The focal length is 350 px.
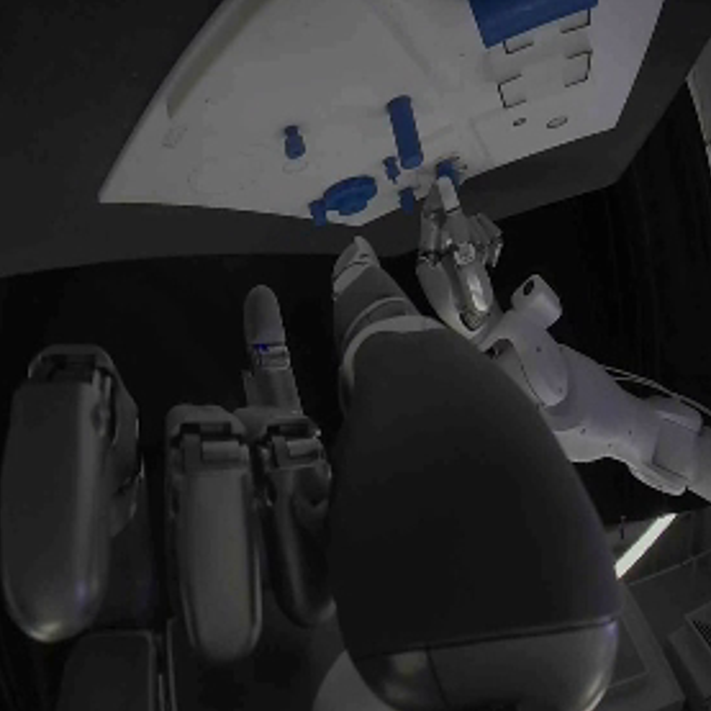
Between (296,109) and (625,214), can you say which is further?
(625,214)

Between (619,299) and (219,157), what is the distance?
1.449 meters

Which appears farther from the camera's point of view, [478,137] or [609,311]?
[609,311]

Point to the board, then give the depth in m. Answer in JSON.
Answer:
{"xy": [404, 44], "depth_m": 0.163}

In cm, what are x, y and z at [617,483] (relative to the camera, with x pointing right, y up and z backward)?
(109.5, -41.4, -115.7)

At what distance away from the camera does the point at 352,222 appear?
1.680 feet

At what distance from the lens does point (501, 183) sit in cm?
49.9

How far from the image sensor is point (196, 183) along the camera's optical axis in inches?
10.09

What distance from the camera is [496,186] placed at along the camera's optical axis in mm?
513

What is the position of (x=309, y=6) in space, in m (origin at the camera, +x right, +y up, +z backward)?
(-0.019, 0.122, -0.120)

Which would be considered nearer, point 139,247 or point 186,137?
point 186,137

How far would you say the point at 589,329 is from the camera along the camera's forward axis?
3.837 ft

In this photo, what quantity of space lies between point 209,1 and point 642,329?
155.9 centimetres

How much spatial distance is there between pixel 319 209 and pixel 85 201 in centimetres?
24.5

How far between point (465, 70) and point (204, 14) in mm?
173

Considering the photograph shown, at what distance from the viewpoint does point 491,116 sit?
0.273 m

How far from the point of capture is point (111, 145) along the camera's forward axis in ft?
0.581

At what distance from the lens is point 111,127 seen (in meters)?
0.163
